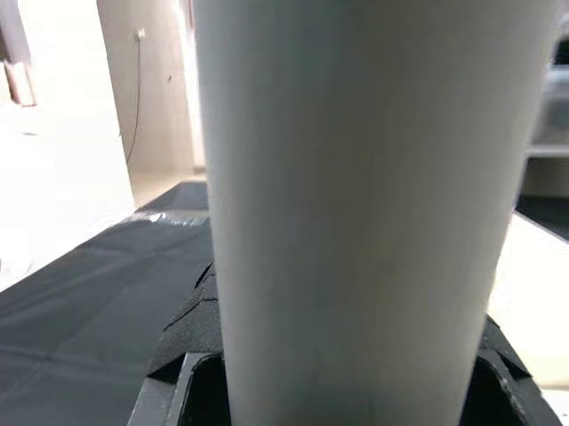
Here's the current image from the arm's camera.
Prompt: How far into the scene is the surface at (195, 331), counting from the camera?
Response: It's about 6.6 cm away.

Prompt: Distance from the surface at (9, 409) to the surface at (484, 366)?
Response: 33.9 cm or so.

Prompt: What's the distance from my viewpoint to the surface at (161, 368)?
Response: 6.0 cm.

